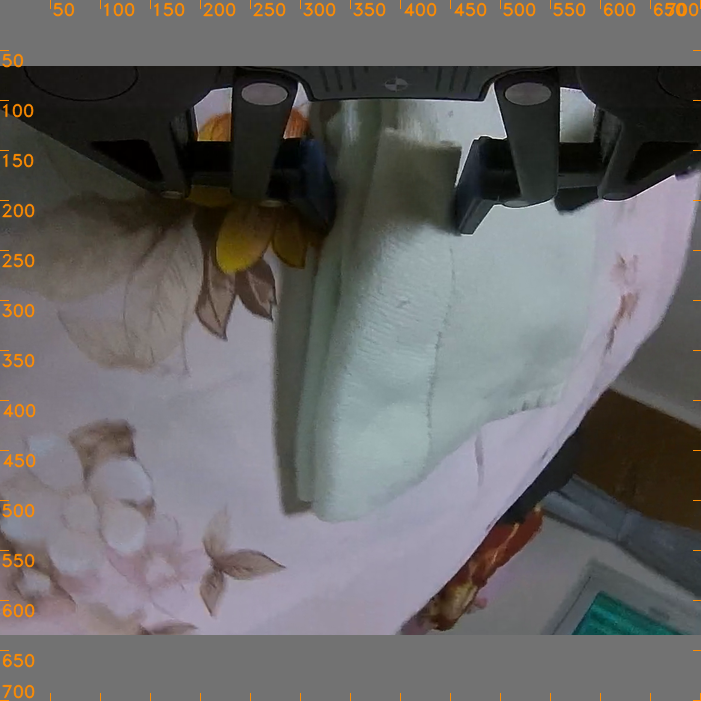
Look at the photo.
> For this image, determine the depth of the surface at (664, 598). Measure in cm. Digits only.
141.8
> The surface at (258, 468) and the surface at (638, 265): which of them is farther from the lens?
surface at (638, 265)
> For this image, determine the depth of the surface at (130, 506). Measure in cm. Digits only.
14.0
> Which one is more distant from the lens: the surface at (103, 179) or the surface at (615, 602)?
surface at (615, 602)
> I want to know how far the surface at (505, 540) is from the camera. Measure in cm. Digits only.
124.6
